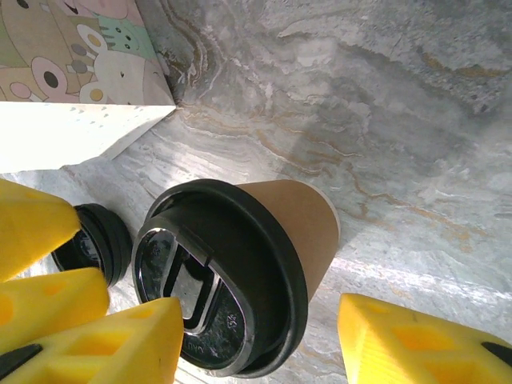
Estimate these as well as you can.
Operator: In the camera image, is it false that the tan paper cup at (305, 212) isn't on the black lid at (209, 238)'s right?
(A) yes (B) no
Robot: A
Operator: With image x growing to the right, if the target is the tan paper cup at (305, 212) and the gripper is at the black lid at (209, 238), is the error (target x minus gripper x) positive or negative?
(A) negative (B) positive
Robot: B
